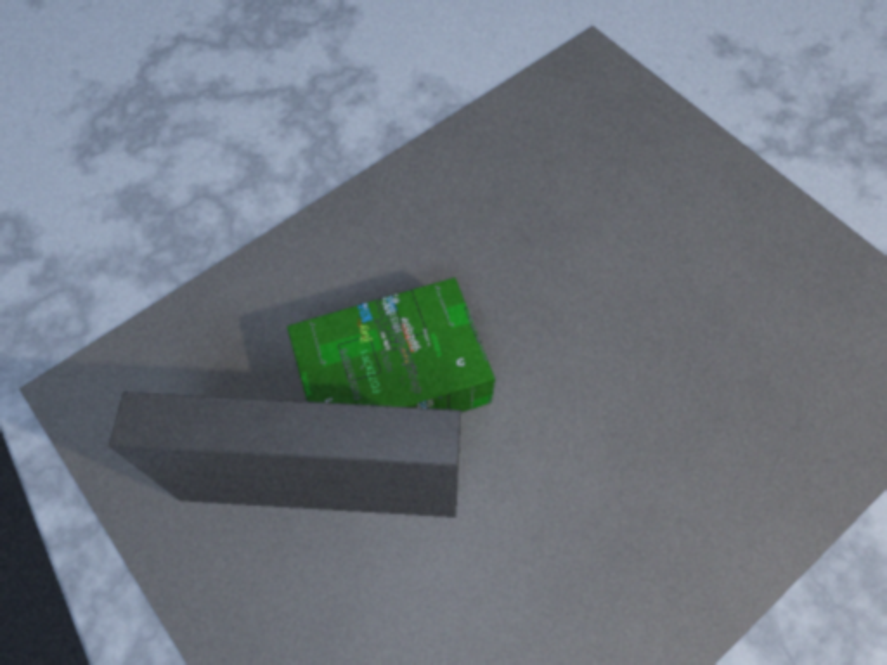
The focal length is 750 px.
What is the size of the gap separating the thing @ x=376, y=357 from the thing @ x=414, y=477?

0.4 cm

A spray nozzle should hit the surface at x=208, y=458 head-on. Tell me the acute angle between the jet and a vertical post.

88°

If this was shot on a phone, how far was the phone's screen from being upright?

64°

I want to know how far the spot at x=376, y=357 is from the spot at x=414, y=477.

8.1 cm

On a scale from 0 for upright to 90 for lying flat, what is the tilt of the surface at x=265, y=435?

90°

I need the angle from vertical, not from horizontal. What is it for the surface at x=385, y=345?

90°

